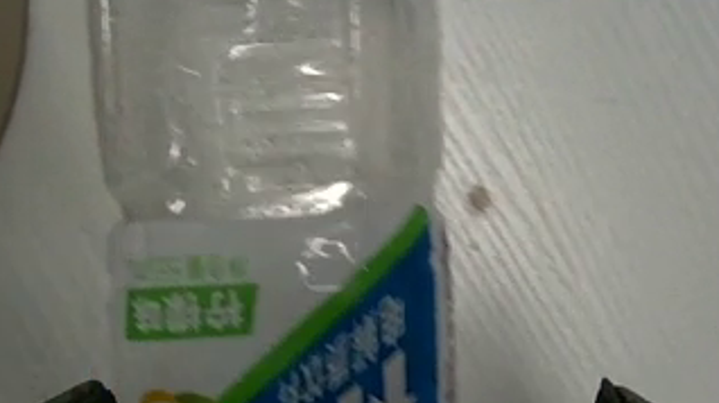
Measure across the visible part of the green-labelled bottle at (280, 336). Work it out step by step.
True size: about 5.8 cm
Edges: (113, 348), (449, 324)
Apparent size = sqrt((449 - 113)^2 + (348 - 324)^2) = 337 px
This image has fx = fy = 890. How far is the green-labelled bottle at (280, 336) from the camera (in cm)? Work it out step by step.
Distance from the camera = focal length * true size / apparent size = 890 * 5.8 / 337 = 15.3 cm
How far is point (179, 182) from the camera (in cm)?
14.8
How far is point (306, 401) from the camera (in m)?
0.147
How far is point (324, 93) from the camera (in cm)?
14.7
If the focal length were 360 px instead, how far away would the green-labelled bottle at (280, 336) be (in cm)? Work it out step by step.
Distance from the camera = focal length * true size / apparent size = 360 * 5.8 / 337 = 6.2 cm
